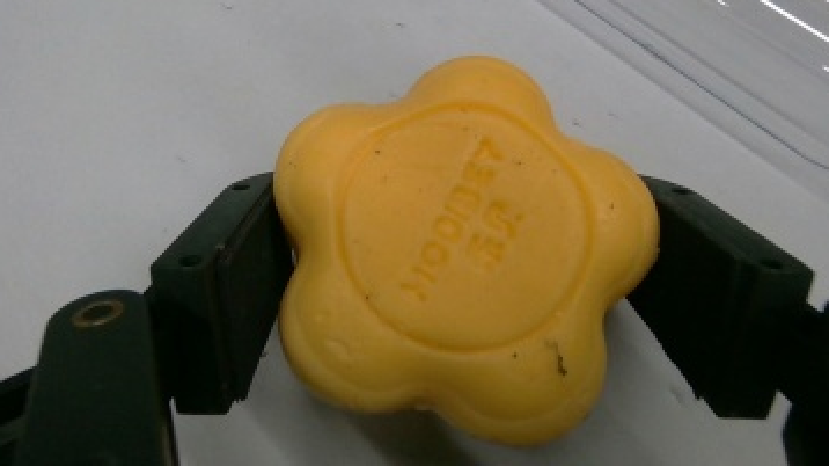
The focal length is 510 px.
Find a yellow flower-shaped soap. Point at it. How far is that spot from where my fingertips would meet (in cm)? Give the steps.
Where the fingertips would meet: at (448, 216), depth ≈ 11.2 cm
Yellow flower-shaped soap: at (473, 226), depth ≈ 7.7 cm
Forward = object depth - fingertip depth = 7.7 - 11.2 = -3.5 cm
Right of the fingertips ≈ 0.1 cm
Down from the fingertips ≈ -0.1 cm
Distance = √(forward² + right² + down²) = √((-3.5)² + 0.1² + (-0.1)²) = 3.5 cm
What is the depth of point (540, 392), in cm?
7.1
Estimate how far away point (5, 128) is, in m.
0.120
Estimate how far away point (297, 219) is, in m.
0.070
